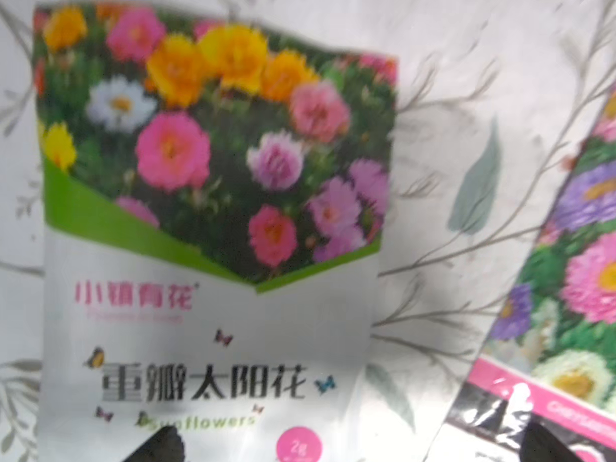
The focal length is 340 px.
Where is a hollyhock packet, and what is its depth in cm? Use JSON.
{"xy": [216, 130], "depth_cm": 9.9}
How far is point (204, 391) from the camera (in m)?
0.11
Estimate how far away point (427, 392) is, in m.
0.12
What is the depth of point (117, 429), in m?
0.11
